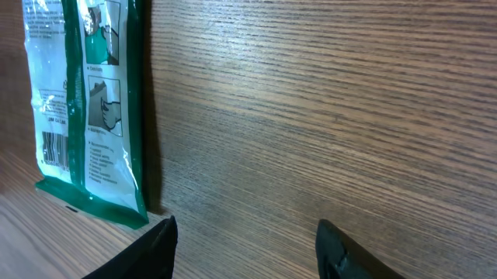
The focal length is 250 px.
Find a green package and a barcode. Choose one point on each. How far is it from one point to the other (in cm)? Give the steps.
Green package: at (83, 43), depth ≈ 18.3 cm
Barcode: at (56, 158), depth ≈ 22.2 cm
Gap in the image plane ≈ 10.1 cm
Depth gap = 22.2 - 18.3 = 3.9 cm
Straight-line distance = √(gap in the image plane² + depth gap²) = √(10.1² + 3.9²) = 10.8 cm
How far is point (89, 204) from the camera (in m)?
0.213
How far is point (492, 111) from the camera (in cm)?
9.6
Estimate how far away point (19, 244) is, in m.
0.346
